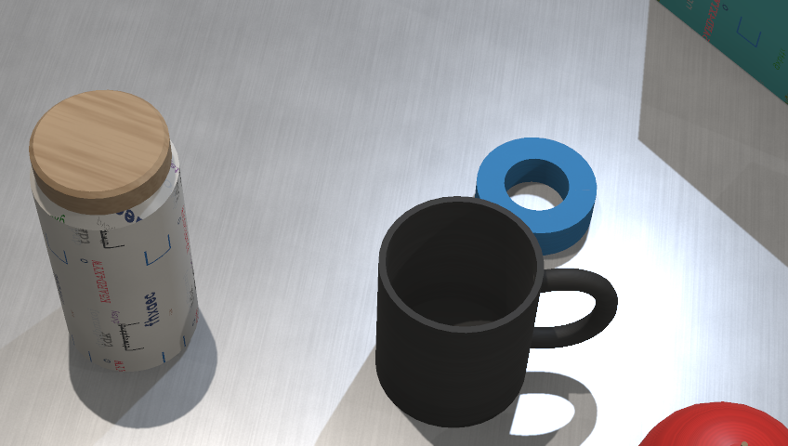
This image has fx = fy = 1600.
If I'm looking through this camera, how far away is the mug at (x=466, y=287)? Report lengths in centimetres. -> The z-distance from the camera to the mug at (x=466, y=287) is 75.6 cm.
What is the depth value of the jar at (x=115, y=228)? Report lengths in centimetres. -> Measured from the camera, the jar at (x=115, y=228) is 64.5 cm away.
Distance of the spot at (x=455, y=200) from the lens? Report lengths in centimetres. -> The spot at (x=455, y=200) sits 70.2 cm from the camera.
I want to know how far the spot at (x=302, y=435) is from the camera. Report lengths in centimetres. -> The spot at (x=302, y=435) has a depth from the camera of 72.4 cm.
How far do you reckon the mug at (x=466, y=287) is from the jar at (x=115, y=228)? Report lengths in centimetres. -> The jar at (x=115, y=228) lies at a distance from the mug at (x=466, y=287) of about 18.5 cm.
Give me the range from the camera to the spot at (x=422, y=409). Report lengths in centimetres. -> The image puts the spot at (x=422, y=409) at a depth of 72.0 cm.
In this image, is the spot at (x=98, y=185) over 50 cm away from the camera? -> Yes.
